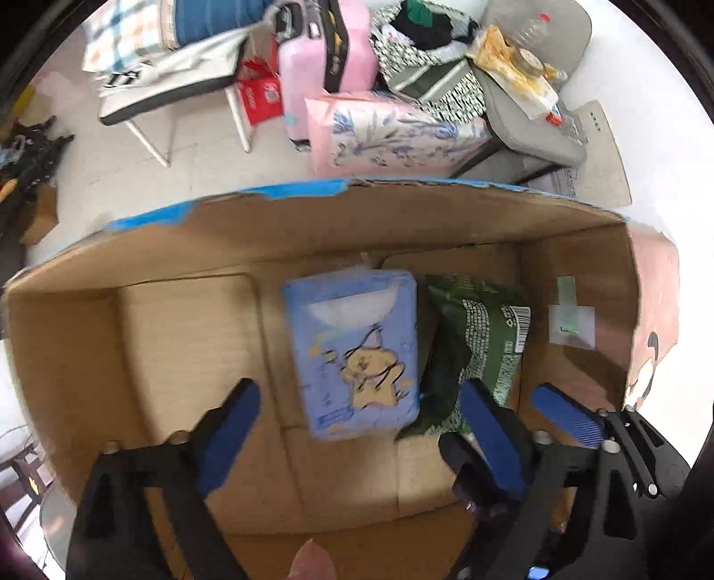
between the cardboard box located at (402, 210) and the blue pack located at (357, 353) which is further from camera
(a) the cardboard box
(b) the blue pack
b
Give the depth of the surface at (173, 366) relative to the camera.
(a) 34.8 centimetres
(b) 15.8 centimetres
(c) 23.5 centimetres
b
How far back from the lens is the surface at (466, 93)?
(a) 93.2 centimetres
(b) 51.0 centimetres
b
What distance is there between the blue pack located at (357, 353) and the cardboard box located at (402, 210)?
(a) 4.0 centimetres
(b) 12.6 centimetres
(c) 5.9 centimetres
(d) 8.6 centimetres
d
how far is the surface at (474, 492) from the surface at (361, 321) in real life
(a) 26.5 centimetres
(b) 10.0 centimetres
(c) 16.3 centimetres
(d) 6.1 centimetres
b
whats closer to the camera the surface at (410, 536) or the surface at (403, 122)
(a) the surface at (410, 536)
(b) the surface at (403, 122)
a
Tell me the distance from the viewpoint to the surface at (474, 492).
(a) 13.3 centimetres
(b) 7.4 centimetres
b
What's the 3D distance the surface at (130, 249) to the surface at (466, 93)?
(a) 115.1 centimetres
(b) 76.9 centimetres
b
